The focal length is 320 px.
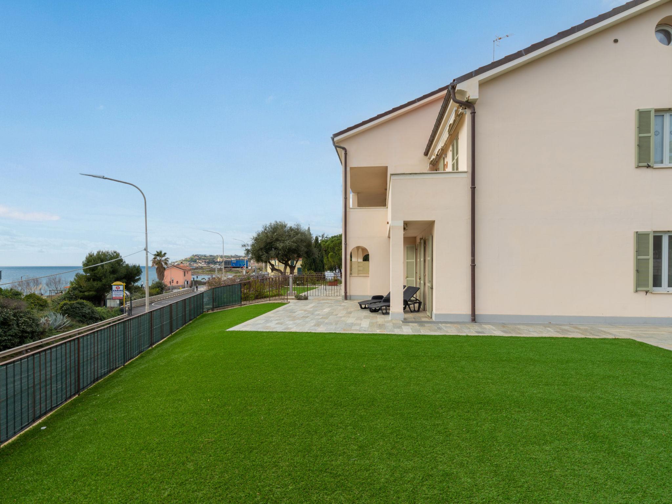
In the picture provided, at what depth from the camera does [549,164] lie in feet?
31.5

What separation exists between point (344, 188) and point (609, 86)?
34.9 feet

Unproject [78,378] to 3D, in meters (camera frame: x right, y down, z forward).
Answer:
(-4.61, 2.27, 5.66)

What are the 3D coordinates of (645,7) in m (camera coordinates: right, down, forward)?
(8.78, -6.94, 8.95)

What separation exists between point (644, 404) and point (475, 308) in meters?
5.50

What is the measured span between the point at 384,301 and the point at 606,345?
6732 millimetres

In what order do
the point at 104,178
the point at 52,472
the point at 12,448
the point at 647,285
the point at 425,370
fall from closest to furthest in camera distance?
the point at 52,472 < the point at 12,448 < the point at 425,370 < the point at 647,285 < the point at 104,178

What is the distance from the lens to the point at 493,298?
9680 millimetres

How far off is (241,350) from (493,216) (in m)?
8.11

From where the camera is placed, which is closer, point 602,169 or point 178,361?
point 178,361

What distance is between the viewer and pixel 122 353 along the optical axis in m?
7.46

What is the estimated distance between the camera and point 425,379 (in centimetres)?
521

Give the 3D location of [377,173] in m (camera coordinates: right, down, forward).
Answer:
(2.28, -4.31, 17.25)

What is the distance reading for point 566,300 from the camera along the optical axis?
9461 mm

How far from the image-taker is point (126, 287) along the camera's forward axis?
35.2 meters

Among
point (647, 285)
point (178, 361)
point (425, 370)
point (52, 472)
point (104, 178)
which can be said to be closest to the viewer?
point (52, 472)

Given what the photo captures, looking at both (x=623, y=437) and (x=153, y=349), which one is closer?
(x=623, y=437)

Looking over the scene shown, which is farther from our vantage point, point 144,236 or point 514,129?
point 144,236

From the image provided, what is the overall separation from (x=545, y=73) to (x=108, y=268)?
39.6 meters

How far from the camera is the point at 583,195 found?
9.46 m

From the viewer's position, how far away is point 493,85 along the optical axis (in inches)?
383

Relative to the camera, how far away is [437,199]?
988cm

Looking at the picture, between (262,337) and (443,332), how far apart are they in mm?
4780
